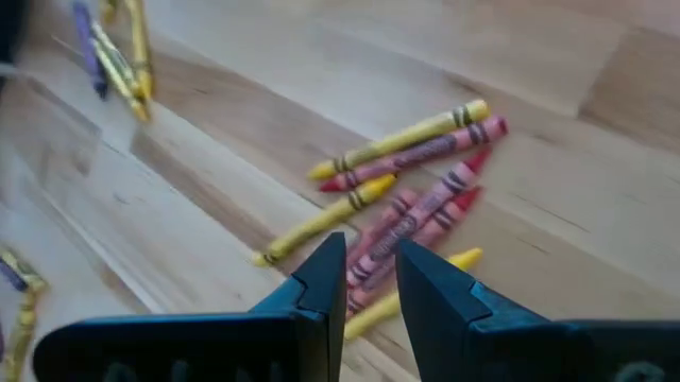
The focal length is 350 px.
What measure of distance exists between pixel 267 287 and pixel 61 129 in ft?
0.826

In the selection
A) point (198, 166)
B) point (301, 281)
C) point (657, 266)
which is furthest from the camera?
point (198, 166)

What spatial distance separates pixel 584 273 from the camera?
0.435 ft

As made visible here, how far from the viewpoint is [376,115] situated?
171 millimetres

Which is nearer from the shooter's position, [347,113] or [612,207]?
[612,207]

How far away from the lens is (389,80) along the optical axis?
168mm

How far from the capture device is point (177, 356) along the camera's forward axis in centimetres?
3.7

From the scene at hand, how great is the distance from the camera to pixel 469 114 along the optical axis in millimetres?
150

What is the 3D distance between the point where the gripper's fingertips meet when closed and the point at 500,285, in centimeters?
6.9

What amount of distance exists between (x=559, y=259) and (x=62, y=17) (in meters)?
0.412

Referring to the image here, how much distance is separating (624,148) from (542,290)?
0.205 feet

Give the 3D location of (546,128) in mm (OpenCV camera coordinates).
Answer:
(82, -26, 139)

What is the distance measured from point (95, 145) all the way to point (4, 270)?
0.176 meters

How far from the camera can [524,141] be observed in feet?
0.467

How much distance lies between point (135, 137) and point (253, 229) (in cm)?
12.9

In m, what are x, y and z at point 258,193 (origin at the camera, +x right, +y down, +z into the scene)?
(-0.051, 0.001, 0.202)

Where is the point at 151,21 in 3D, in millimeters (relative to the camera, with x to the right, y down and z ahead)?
(-140, -124, 247)

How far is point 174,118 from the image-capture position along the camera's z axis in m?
0.235

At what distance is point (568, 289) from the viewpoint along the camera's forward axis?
5.31 inches

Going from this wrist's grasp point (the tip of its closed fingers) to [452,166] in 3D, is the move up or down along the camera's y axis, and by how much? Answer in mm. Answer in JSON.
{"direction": "up", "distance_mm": 30}

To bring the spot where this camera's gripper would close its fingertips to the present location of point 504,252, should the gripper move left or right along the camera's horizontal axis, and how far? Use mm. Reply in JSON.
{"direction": "right", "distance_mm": 57}

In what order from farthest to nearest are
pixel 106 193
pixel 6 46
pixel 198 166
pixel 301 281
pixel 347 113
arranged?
pixel 6 46 → pixel 106 193 → pixel 198 166 → pixel 347 113 → pixel 301 281

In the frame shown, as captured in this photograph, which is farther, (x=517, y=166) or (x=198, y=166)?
(x=198, y=166)

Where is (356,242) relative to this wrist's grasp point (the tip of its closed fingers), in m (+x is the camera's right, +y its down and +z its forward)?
(-0.005, 0.007, 0.065)

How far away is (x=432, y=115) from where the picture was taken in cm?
15.9

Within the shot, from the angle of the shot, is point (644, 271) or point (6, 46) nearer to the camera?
point (644, 271)

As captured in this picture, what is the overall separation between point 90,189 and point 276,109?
191mm
